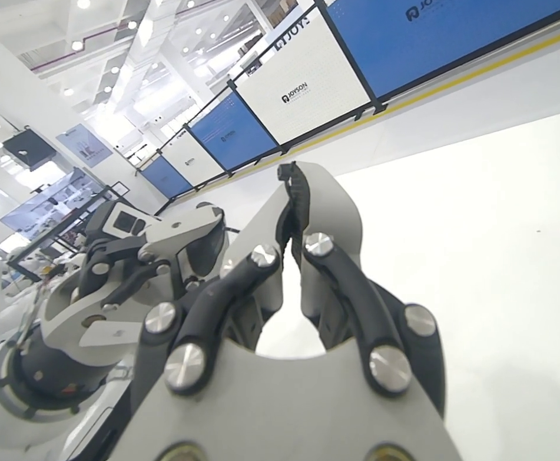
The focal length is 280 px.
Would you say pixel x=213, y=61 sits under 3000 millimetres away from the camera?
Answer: nope
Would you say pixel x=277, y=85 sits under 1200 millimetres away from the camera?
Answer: nope
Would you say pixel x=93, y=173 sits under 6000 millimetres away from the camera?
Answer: yep
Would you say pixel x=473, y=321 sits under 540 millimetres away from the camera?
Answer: yep
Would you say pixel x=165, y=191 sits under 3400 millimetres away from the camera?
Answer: nope
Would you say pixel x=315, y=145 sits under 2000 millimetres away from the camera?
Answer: nope
